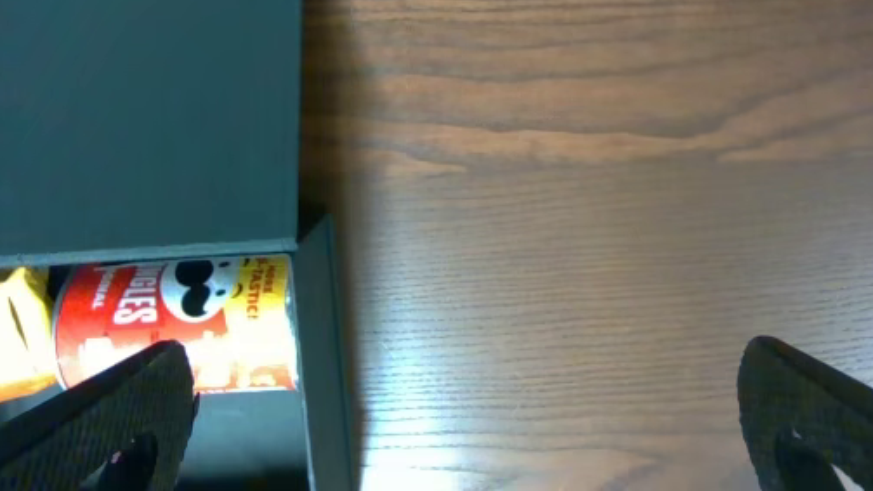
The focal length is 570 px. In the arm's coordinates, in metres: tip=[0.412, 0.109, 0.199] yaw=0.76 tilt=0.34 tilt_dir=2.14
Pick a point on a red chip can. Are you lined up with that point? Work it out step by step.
Red chip can: at (209, 302)
Going straight down, the gripper lands at: (432, 204)
Gap right in the image ≈ -0.095 m
Gap up in the image ≈ -0.031 m
Image right, in the arm's axes = (cos(yaw), sin(yaw)) = (cos(0.76), sin(0.76)) = (0.725, 0.689)
Image up, in the arm's axes = (-sin(yaw), cos(yaw)) = (-0.689, 0.725)
Move = gap right × image right + gap up × image up = -0.095 × (0.725, 0.689) + (-0.031) × (-0.689, 0.725) = (-0.048, -0.088) m
Target = tip + move = (0.412, 0.109) + (-0.048, -0.088) = (0.364, 0.021) m
Distance to move = √((-0.048)² + (-0.088)²) = 0.100 m
Lined up (within 0.02 m)? 0.100 ≥ 0.02, so no
